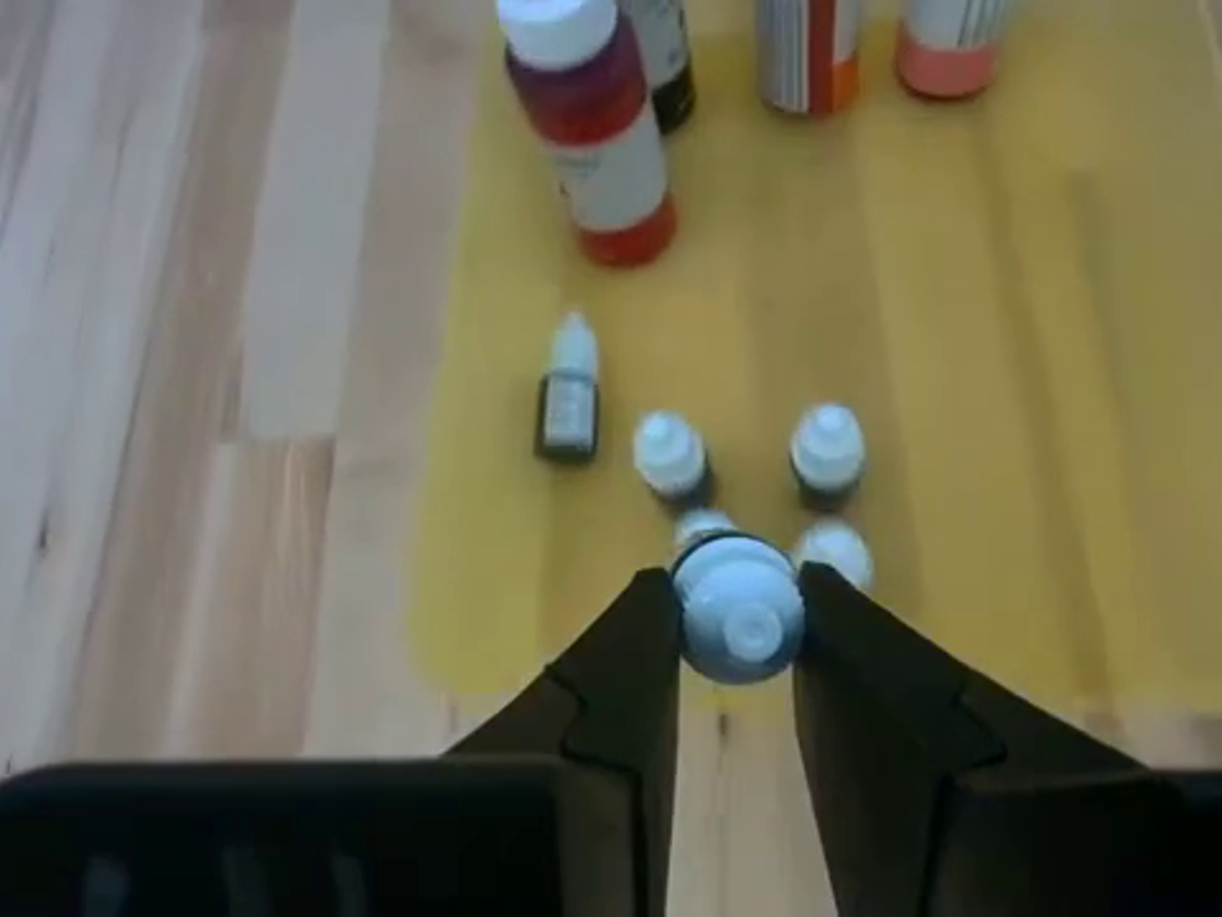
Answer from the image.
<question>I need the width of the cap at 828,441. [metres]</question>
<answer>0.019 m</answer>
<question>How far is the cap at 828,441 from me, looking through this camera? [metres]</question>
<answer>0.215 m</answer>
